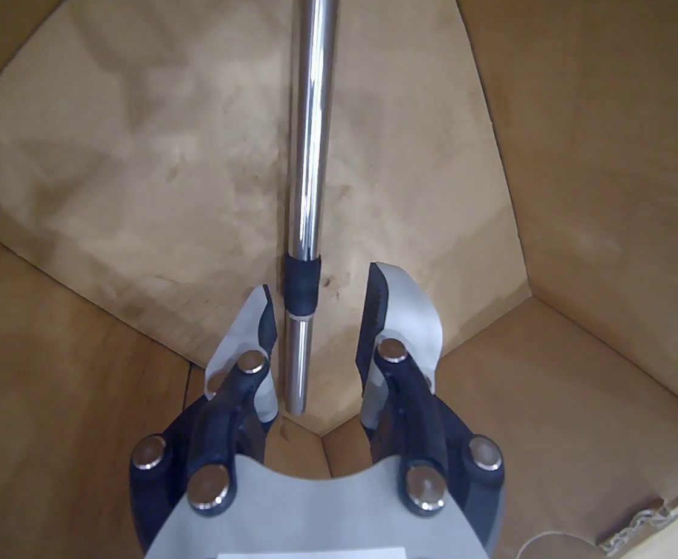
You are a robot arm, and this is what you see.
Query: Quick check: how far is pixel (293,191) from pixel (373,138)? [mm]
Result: Approx. 49 millimeters.
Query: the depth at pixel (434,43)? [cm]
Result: Approx. 12.9 centimeters.
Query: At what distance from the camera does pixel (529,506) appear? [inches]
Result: Approx. 6.6 inches.
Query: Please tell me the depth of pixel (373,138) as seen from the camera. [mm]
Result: Approx. 144 millimeters.
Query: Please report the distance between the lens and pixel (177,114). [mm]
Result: Approx. 114 millimeters.
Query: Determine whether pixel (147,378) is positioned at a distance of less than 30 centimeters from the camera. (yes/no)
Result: Yes.
